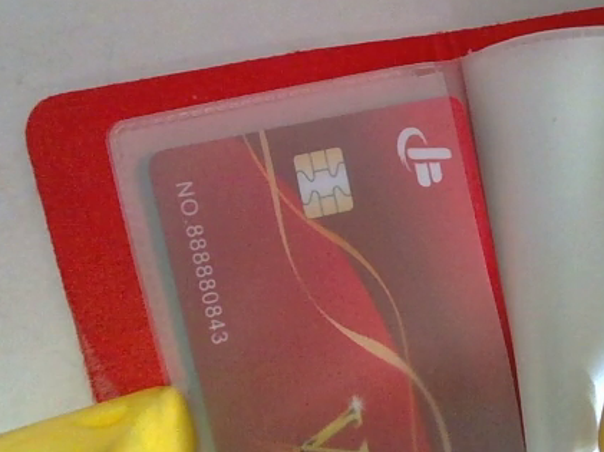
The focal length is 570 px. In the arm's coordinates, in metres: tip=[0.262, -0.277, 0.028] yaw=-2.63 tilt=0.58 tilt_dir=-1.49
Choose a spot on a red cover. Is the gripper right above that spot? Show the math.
Red cover: at (69, 125)
Spot straight below the gripper: (384, 407)
Offset right in the image ≈ -0.053 m
Offset up in the image ≈ 0.049 m
Image right, in the arm's axes = (cos(yaw), sin(yaw)) = (cos(-2.63), sin(-2.63)) = (-0.872, -0.490)
Image up, in the arm's axes = (-sin(yaw), cos(yaw)) = (0.490, -0.872)
Move = offset right · image right + offset up · image up = -0.053 · (-0.872, -0.490) + 0.049 · (0.490, -0.872) = (0.070, -0.017) m
Goal = tip + move = (0.262, -0.277) + (0.070, -0.017) = (0.332, -0.294) m
Distance to move = √(0.070² + (-0.017)²) = 0.072 m
Lined up (within 0.02 m)? 0.072 ≥ 0.02, so no
